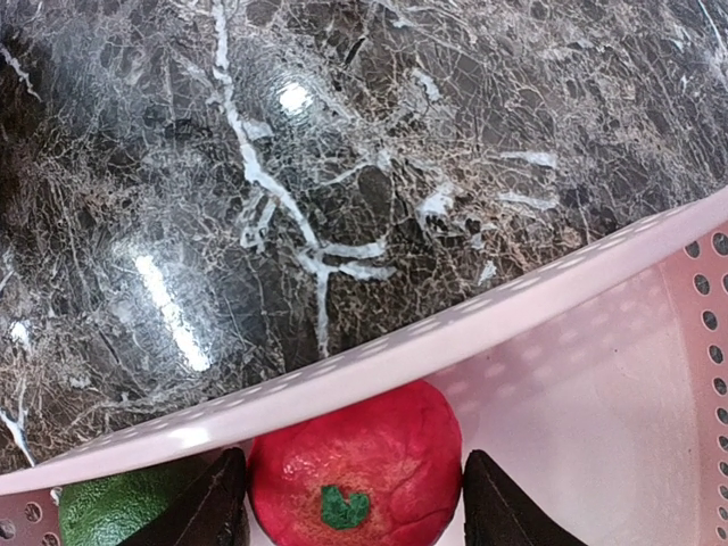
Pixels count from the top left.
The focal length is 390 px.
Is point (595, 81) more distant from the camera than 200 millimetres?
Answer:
no
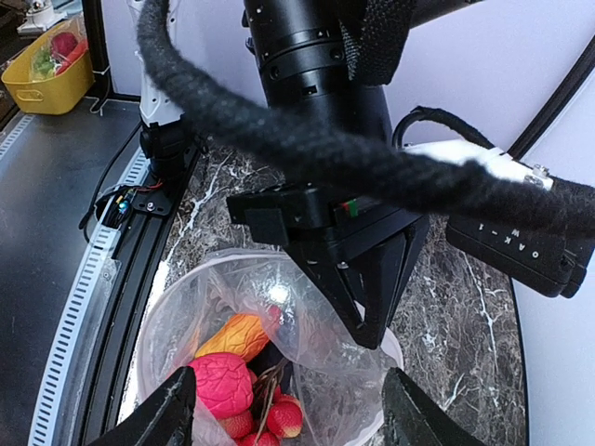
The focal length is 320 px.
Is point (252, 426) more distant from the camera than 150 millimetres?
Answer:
yes
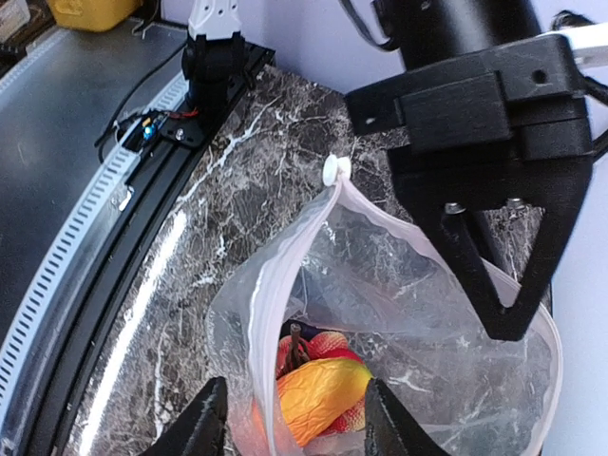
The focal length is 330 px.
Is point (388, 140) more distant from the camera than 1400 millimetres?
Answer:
no
